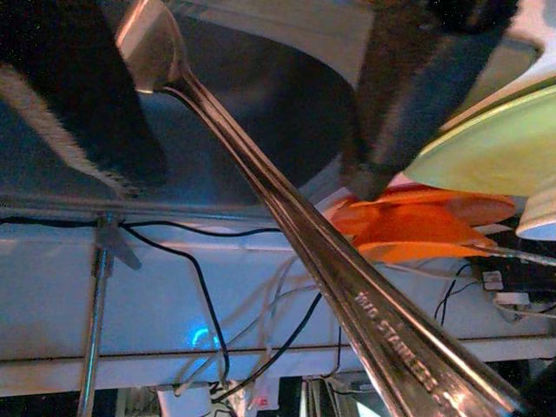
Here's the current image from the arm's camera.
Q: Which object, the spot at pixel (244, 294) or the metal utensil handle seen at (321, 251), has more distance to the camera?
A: Of the spot at pixel (244, 294) and the metal utensil handle seen at (321, 251), the one sitting further away is the spot at pixel (244, 294).
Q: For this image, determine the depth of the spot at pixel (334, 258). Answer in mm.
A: From the look of it, the spot at pixel (334, 258) is 82 millimetres from the camera.
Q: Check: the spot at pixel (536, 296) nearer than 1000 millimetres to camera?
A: Yes.
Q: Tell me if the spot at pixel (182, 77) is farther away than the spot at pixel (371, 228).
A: No.
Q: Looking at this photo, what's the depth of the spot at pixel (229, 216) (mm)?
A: Relative to the camera, the spot at pixel (229, 216) sits at a depth of 497 millimetres.
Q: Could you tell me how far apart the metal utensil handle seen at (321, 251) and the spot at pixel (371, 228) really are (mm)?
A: Going straight from the metal utensil handle seen at (321, 251) to the spot at pixel (371, 228) covers 371 millimetres.
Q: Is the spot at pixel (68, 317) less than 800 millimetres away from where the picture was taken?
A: Yes.
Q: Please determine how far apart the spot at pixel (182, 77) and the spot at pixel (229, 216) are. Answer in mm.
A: Measured in 3D, the distance from the spot at pixel (182, 77) to the spot at pixel (229, 216) is 381 millimetres.
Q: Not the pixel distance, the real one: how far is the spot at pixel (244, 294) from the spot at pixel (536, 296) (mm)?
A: Measured in 3D, the distance from the spot at pixel (244, 294) to the spot at pixel (536, 296) is 521 millimetres.
